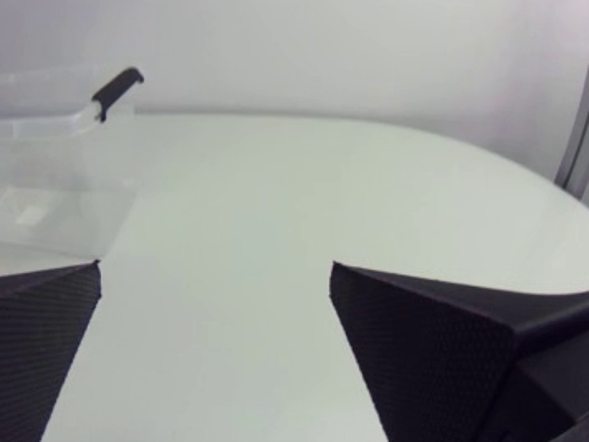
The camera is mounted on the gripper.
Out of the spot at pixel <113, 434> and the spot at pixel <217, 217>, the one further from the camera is the spot at pixel <217, 217>.
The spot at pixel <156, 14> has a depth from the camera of 0.596 metres.
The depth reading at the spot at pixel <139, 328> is 0.318 metres.
